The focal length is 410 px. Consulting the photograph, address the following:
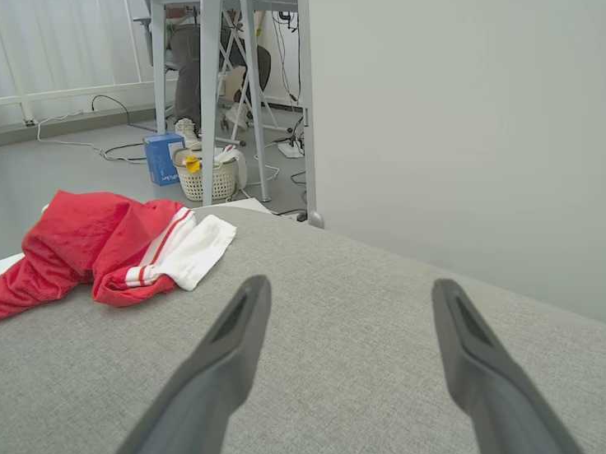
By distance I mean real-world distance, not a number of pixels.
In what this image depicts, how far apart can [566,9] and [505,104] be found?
0.368 feet

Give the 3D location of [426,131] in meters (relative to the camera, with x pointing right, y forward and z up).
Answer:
(0.176, 0.577, 0.137)

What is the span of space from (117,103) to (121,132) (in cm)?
28.8

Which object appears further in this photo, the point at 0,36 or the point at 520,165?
the point at 0,36

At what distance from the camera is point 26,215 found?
4.836ft

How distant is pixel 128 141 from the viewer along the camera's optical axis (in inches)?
92.41

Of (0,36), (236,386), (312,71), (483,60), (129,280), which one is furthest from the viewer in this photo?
(0,36)

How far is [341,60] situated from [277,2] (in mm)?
916

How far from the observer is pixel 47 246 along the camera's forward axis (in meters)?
0.362

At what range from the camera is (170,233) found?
41.8 cm

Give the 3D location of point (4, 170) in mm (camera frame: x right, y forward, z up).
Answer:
(-1385, 1983, 260)

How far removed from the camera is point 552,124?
17.80 inches

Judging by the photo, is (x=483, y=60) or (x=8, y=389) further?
(x=483, y=60)

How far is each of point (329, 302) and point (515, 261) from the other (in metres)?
0.332

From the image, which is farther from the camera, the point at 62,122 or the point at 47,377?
the point at 62,122

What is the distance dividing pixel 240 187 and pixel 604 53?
1.288 m

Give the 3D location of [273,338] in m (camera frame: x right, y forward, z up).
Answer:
(-0.022, 0.305, -0.084)

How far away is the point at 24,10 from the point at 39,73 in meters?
0.313

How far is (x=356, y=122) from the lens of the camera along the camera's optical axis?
66.5cm

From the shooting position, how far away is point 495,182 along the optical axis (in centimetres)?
52.5

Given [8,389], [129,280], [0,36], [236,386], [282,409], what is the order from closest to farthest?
[236,386] < [282,409] < [8,389] < [129,280] < [0,36]

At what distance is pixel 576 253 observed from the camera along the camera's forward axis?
47.4cm

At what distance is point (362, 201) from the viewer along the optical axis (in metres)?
0.713
